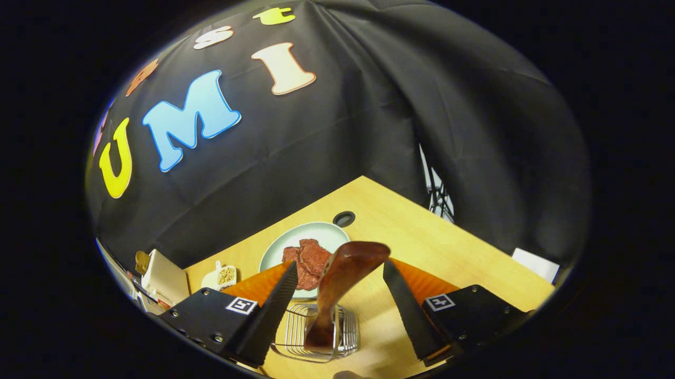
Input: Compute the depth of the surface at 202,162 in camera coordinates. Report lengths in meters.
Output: 0.399m.
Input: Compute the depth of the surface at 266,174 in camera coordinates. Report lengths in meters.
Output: 0.499m.
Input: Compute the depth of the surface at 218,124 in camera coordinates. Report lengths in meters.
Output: 0.389m.
